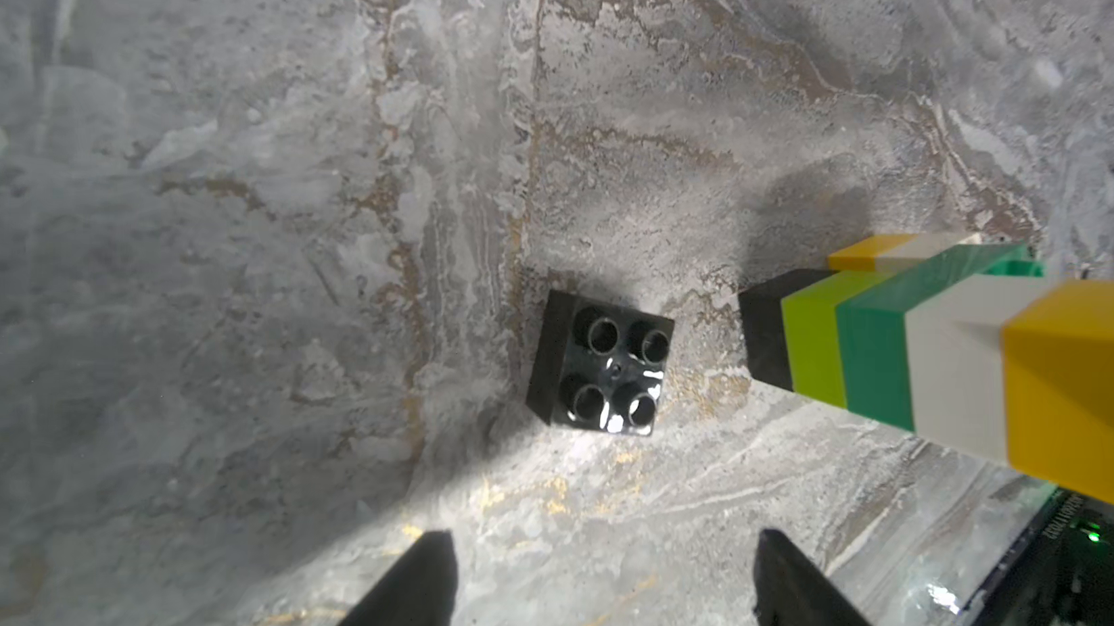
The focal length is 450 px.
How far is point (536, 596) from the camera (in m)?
0.14
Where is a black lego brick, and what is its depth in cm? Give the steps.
Pixel: (595, 386)
Endpoints: (536, 353), (663, 380)
Apparent span = √((663 − 536)² + (380 − 353)²) = 130 px
Real span ≈ 3.5 cm
Distance = focal length × real span ÷ apparent span = 450 × 3.5 ÷ 130 = 12.1 cm
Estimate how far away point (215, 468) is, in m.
0.10
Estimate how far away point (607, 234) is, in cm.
13.6
